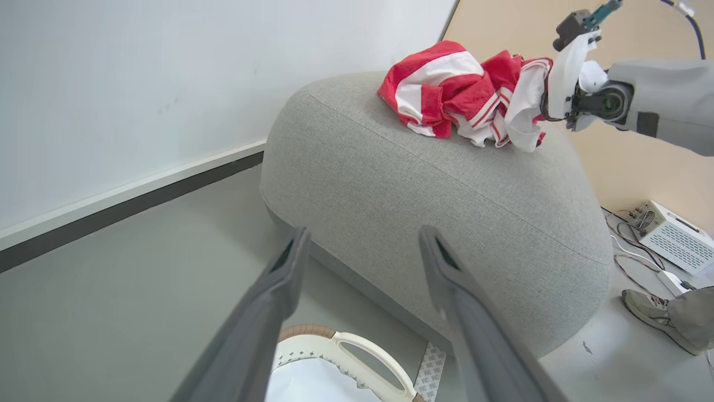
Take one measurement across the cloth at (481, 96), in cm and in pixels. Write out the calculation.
Actual size ≈ 19.7 cm
Opposite edges: (384, 80), (539, 106)
Size in pixels = √((539 - 384)² + (106 - 80)²) = 157 px
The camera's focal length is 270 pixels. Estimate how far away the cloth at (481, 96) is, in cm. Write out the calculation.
Distance from the camera = focal length · actual size / size in pixels = 270 · 19.7 / 157 = 33.9 cm
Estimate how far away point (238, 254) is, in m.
0.541
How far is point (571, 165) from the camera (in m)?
0.449
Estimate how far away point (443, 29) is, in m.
1.426
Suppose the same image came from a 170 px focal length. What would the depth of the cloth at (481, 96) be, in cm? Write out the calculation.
Distance from the camera = focal length · actual size / size in pixels = 170 · 19.7 / 157 = 21.3 cm
